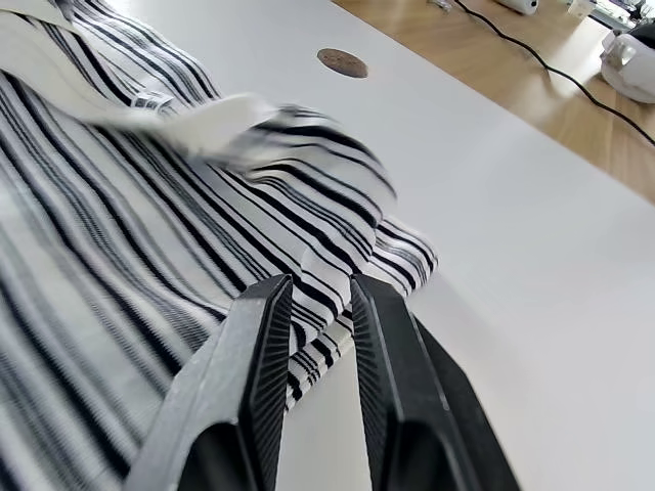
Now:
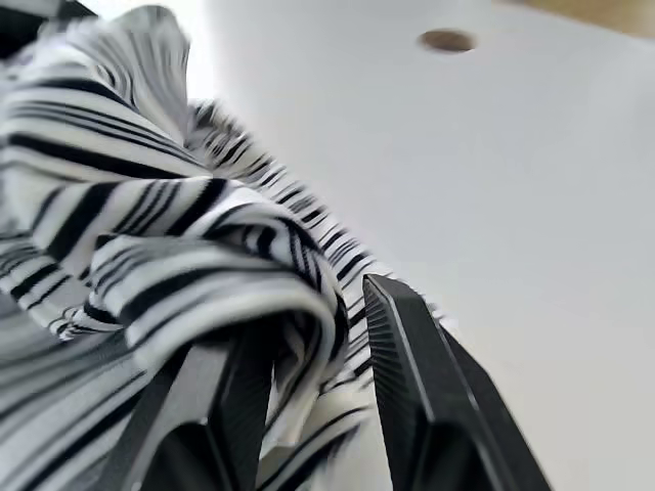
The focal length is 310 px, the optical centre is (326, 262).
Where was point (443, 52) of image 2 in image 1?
[341, 74]
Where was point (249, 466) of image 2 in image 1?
on the gripper
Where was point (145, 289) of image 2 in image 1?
moved
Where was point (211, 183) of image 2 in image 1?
moved
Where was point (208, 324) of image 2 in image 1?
moved
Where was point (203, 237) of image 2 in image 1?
moved
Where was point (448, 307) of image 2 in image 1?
hidden
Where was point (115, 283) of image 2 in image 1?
moved
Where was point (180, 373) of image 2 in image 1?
on the gripper
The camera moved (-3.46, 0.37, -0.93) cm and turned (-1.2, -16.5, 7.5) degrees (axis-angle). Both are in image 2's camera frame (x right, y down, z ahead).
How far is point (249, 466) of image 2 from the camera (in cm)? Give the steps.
Match in image 1: it moves with the camera, so can't triangulate
Estimated depth ≈ 6.4 cm
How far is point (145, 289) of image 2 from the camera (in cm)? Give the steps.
Match in image 1: it moved, so can't triangulate
Estimated depth ≈ 6.4 cm
